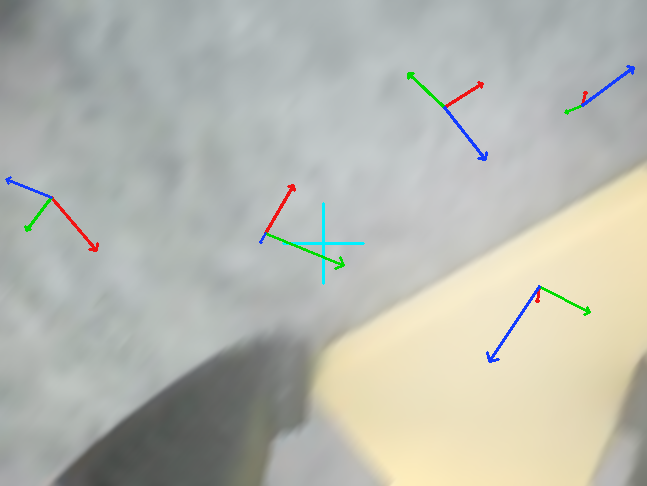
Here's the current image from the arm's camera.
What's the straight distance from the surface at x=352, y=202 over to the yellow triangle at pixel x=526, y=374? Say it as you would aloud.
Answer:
Four centimetres
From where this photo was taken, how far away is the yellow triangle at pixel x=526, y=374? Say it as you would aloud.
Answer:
Eleven centimetres
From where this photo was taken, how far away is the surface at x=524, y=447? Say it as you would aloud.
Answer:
Twelve centimetres
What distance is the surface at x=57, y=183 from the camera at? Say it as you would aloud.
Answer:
Eleven centimetres
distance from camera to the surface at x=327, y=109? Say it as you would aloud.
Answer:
Ten centimetres
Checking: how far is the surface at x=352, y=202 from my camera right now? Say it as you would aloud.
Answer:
Eleven centimetres
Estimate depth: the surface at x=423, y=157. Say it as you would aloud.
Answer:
Ten centimetres
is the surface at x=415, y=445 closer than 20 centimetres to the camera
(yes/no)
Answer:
Yes
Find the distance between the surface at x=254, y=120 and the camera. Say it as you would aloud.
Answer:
Ten centimetres
